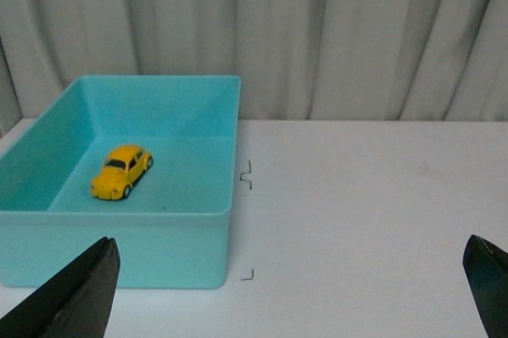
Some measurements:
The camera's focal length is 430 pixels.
the yellow toy car physical width (metres): 0.047
length estimate for the yellow toy car (metres): 0.083
